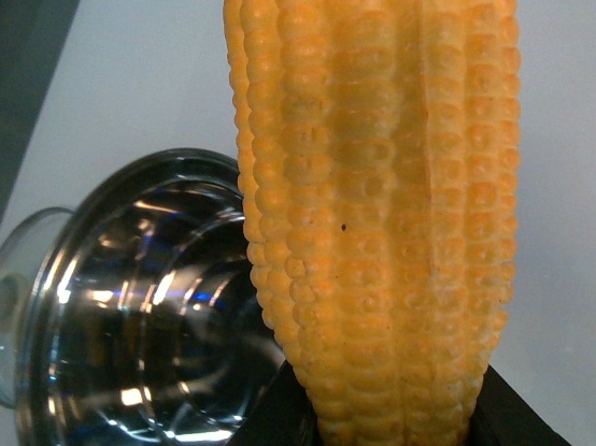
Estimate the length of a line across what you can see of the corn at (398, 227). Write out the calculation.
Actual span ≈ 4.4 cm
Endpoints: (244, 227), (515, 227)
Span in pixels = 515 - 244 = 271 px
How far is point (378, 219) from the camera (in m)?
0.062
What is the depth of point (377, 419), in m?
0.066
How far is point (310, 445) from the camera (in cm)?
6.3
